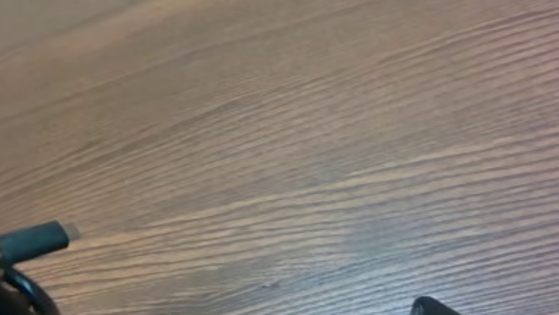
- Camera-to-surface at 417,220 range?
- 0.343 m
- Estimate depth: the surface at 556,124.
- 0.365 m
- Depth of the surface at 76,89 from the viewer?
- 0.542 m
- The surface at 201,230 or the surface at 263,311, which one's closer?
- the surface at 263,311
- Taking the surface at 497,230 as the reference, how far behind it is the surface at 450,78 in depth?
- 0.088 m
